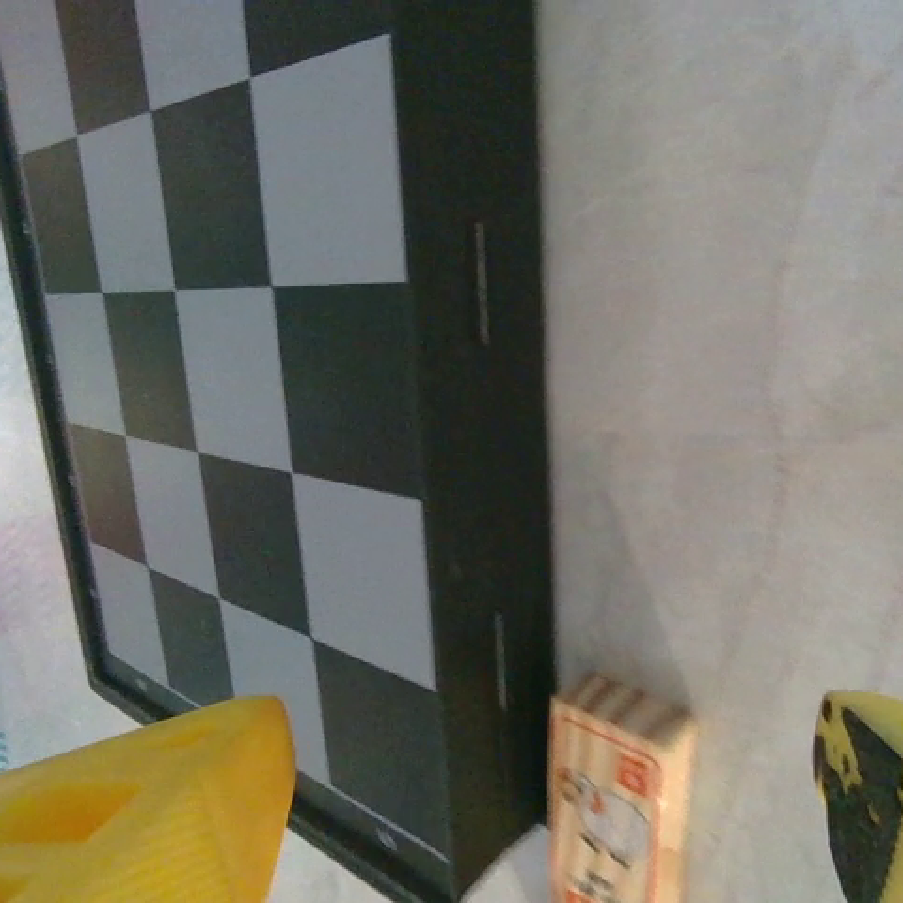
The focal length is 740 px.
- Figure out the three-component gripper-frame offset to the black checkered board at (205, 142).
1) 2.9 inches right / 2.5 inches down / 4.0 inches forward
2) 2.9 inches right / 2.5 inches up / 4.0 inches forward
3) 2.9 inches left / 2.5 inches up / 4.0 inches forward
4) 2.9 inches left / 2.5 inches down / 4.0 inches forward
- 3)
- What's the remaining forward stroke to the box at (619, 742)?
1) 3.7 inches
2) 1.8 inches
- 2)
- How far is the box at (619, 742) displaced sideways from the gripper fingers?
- 0.6 inches right
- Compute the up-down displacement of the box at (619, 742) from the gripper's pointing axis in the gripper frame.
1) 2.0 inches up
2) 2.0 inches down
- 2)
